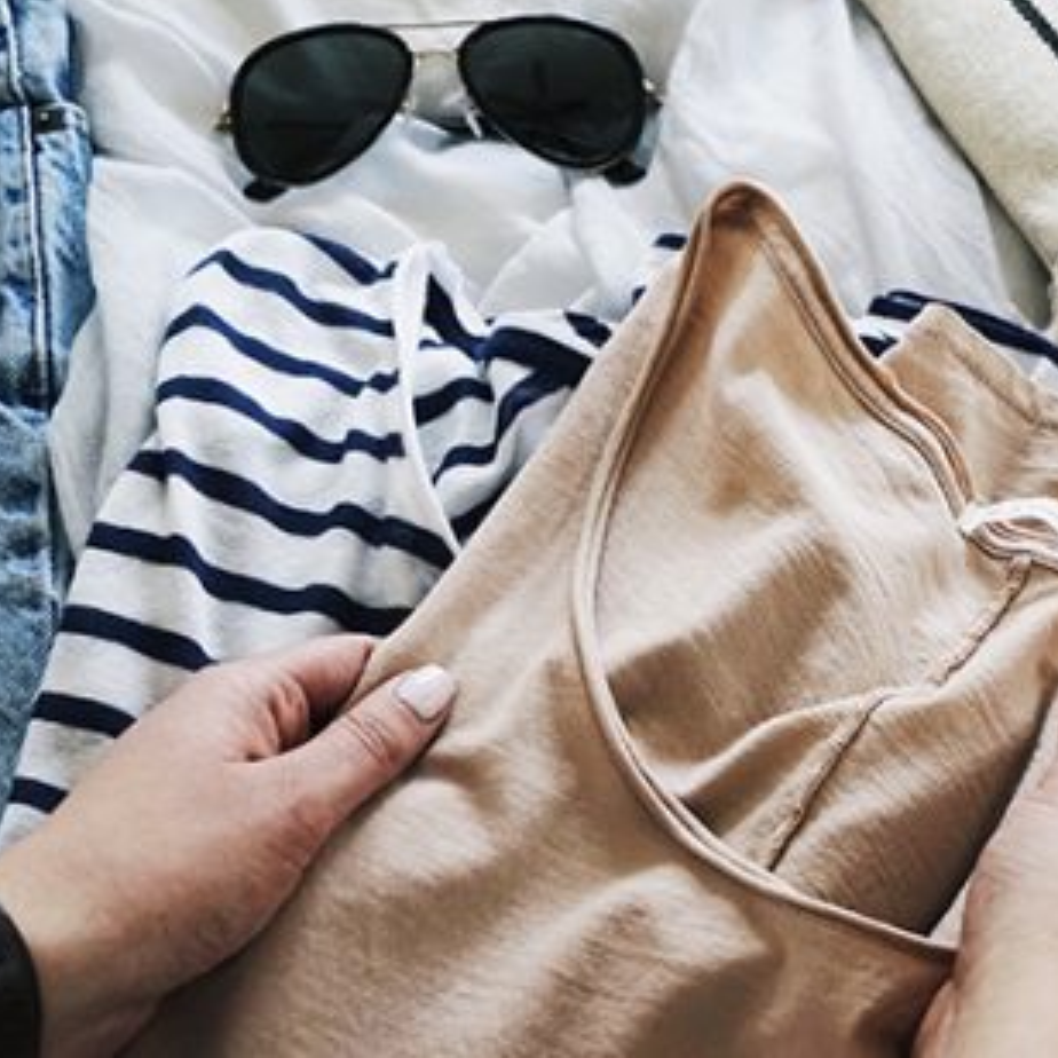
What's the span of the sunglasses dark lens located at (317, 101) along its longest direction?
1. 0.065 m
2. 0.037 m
1
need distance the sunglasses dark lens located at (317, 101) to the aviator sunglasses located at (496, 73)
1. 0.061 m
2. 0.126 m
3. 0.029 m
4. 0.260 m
1
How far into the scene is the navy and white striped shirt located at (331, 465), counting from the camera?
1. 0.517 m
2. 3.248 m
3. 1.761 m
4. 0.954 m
4
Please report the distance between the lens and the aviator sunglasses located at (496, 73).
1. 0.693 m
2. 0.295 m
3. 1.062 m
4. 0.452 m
3
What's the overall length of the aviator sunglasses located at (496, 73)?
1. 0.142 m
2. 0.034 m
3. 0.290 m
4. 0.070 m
1
